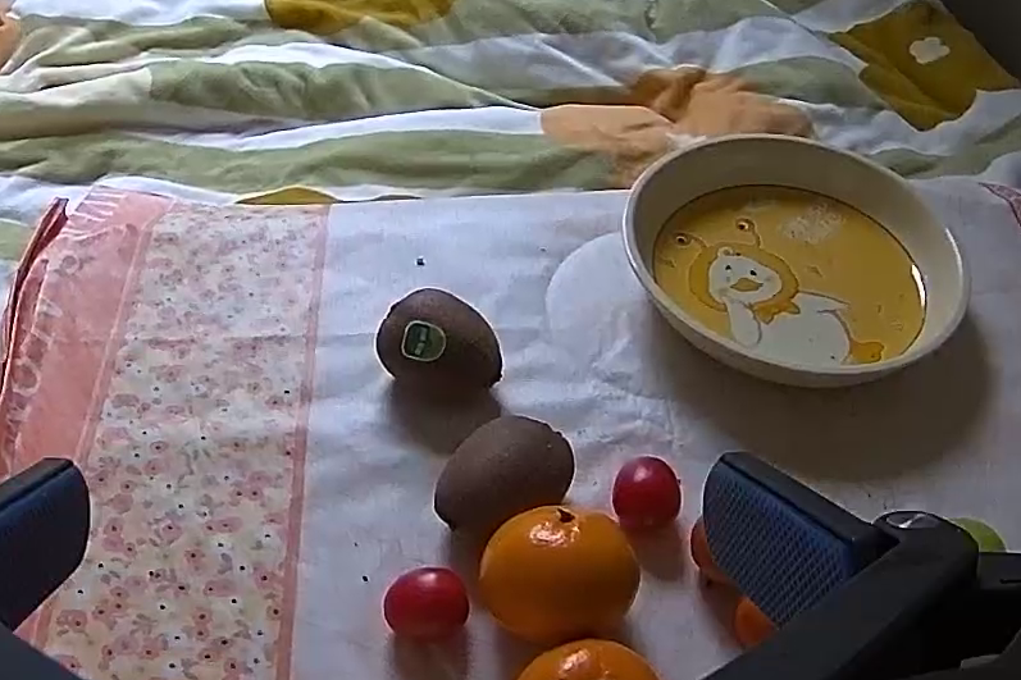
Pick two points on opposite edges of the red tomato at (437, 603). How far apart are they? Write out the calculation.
True size: about 3.3 cm
Edge pixels: (383, 603), (468, 603)
Apparent size = 468 - 383 = 85 px
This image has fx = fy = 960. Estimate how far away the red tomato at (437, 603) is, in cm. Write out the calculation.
Distance from the camera = focal length * true size / apparent size = 960 * 3.3 / 85 = 37.3 cm
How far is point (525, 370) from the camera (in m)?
0.480
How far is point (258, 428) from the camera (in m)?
0.460
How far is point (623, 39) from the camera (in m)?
1.018
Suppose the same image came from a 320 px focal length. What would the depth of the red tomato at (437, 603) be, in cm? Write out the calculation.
Distance from the camera = focal length * true size / apparent size = 320 * 3.3 / 85 = 12.4 cm
